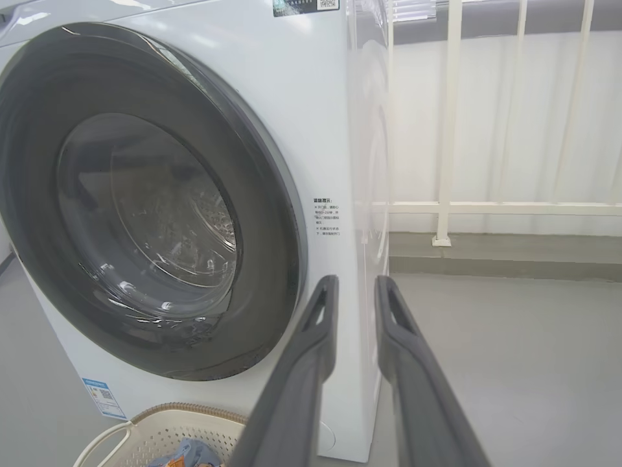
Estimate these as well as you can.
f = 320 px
I'd like the distance from the camera to pixel (426, 100). Reply in plain English.
Answer: Looking through the camera, pixel (426, 100) is about 121.4 cm away.
Is the camera more than 200 cm away from the white railing at pixel (451, 130)?
Answer: Nope.
Pixel (105, 231) or pixel (434, 208), farther from camera? Reply in plain English.
Answer: Checking pixel (105, 231) against pixel (434, 208), the farther from the camera turns out to be pixel (434, 208).
Quick check: how far is the white railing at pixel (451, 130) from pixel (472, 98)? Reply in plain English.
Answer: The distance of the white railing at pixel (451, 130) from pixel (472, 98) is about 13.9 cm.
